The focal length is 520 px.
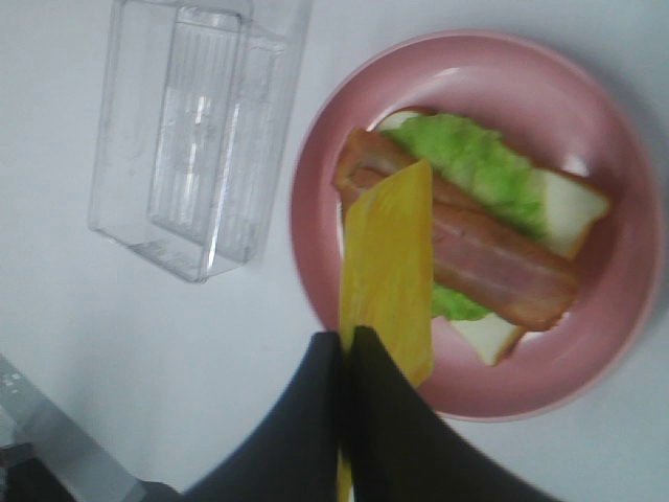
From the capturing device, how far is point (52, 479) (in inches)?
22.73

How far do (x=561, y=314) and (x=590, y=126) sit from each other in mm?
92

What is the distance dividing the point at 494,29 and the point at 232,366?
1.000ft

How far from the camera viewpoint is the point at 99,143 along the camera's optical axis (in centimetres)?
41.3

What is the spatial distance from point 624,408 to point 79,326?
18.98 inches

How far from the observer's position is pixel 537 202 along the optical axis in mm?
255

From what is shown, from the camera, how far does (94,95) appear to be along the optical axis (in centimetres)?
48.7

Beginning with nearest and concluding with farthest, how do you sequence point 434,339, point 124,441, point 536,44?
point 536,44 < point 434,339 < point 124,441

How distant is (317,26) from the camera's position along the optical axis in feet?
1.151

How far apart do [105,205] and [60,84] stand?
0.550ft

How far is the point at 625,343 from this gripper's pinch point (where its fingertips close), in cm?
17.3

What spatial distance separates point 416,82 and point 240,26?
0.113 meters

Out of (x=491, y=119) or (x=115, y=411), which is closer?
(x=491, y=119)

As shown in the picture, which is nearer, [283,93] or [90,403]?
[283,93]

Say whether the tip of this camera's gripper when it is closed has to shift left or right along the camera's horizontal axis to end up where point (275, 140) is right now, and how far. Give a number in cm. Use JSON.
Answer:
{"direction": "left", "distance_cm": 4.3}

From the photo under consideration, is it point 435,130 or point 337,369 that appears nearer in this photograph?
point 337,369

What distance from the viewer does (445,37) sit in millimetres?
273

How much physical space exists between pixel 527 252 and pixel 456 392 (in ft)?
0.309

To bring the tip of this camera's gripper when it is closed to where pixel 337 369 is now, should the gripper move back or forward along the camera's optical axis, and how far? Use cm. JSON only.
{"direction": "back", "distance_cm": 2.1}

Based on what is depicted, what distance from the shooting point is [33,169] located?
554 mm

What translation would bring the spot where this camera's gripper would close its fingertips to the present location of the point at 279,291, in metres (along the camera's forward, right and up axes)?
(0.264, -0.041, -0.013)

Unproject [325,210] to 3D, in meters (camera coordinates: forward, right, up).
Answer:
(0.341, -0.006, 0.013)

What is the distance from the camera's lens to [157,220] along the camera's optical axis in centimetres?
45.0

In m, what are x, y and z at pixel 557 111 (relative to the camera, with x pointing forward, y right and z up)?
(0.266, 0.113, 0.061)

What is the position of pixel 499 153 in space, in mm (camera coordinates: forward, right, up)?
(261, 82, 39)

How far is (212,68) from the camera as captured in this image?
404 millimetres

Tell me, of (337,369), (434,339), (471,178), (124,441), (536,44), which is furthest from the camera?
(124,441)
